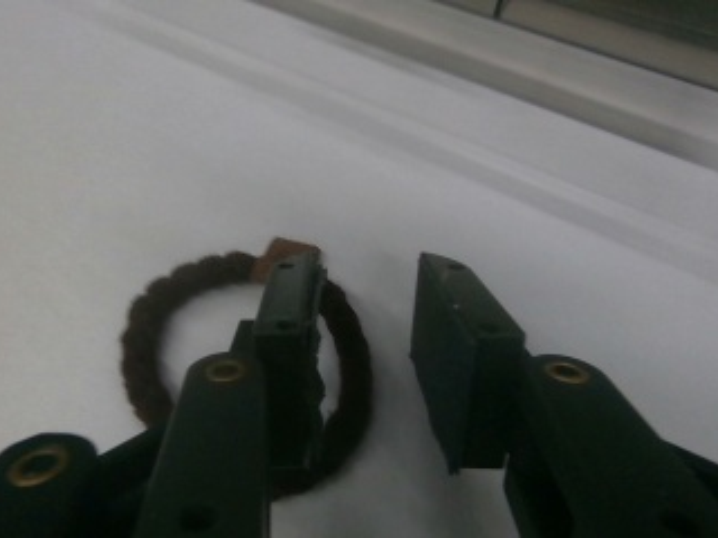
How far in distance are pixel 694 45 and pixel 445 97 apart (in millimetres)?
90

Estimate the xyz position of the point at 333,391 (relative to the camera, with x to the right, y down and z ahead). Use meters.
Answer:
(-0.007, 0.030, 0.119)

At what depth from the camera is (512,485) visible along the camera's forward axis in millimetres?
73

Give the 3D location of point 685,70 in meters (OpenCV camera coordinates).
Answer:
(0.110, -0.067, 0.174)

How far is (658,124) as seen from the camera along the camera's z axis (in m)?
0.162

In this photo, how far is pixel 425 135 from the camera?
158 mm

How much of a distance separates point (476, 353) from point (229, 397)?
0.035 metres

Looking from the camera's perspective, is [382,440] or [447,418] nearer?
[447,418]

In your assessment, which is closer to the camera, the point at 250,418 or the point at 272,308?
the point at 250,418

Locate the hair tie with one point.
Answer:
(151, 326)

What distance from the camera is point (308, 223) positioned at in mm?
142

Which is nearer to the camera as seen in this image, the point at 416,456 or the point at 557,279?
the point at 416,456

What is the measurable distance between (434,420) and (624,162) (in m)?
0.109

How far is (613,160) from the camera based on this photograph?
0.155 meters

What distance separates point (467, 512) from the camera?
4.25 inches

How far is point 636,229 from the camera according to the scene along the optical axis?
0.470 feet

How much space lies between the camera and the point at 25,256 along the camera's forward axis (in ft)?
0.439

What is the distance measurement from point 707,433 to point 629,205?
0.063 meters
